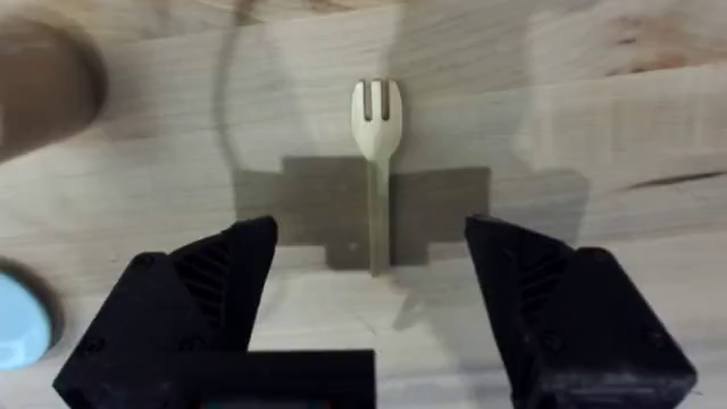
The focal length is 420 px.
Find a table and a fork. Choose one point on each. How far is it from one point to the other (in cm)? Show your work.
Table: pixel (591, 125), depth ≈ 20.8 cm
Fork: pixel (376, 148), depth ≈ 21.0 cm
Offset in the image plane ≈ 10.8 cm
Depth offset = 21.0 − 20.8 = 0.2 cm
Distance = √(offset in the image plane² + depth offset²) = √(10.8² + 0.2²) = 10.8 cm
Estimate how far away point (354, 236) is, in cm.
23.4
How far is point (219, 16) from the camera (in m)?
0.194
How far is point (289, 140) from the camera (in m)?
0.214
